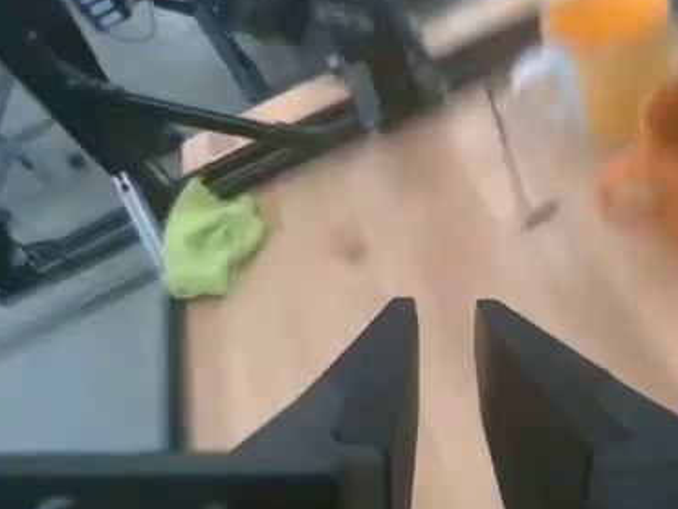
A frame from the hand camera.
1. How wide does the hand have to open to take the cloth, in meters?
0.111 m wide.
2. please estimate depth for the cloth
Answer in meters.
0.731 m.
